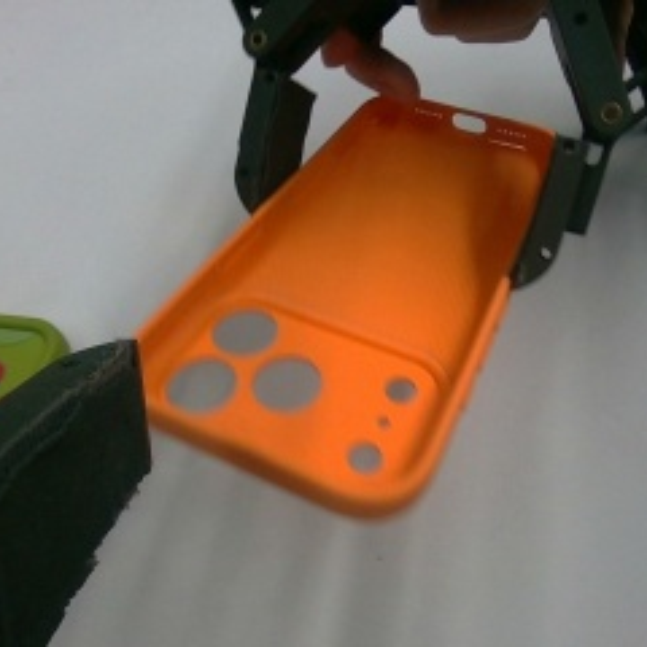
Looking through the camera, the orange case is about 6.0 inches away.
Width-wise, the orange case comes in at 3.0 inches.
